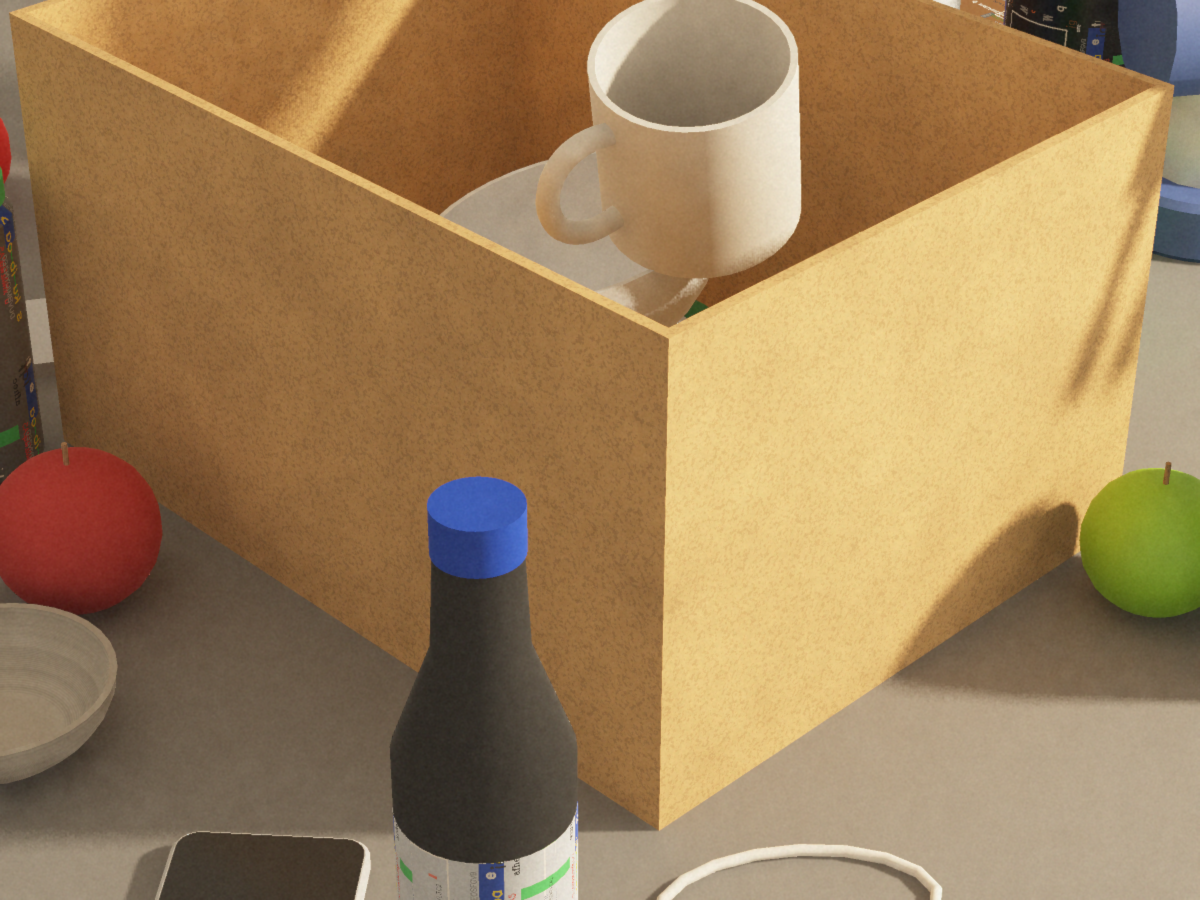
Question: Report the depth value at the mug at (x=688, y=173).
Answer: It's roughly 1027 mm from the lens.

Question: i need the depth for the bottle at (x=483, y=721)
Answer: Looks like 785 mm.

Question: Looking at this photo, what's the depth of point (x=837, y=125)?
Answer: 1193 mm from the camera.

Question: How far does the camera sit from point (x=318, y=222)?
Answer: Estimated at 1002 mm.

